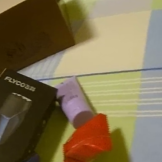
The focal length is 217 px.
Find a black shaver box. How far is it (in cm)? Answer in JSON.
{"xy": [9, 116], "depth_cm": 22.7}
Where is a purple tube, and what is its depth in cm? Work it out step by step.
Pixel: (74, 102)
Opposite edges: (61, 108), (85, 96)
Apparent size = √((85 − 61)² + (108 − 96)²) = 27 px
Real size ≈ 3.3 cm
Depth = focal length × real size ÷ apparent size = 217 × 3.3 ÷ 27 = 26.5 cm
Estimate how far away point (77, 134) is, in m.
0.21
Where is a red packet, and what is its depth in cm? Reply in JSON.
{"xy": [89, 145], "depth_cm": 19.6}
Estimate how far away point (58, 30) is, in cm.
35.8
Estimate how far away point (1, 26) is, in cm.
32.1
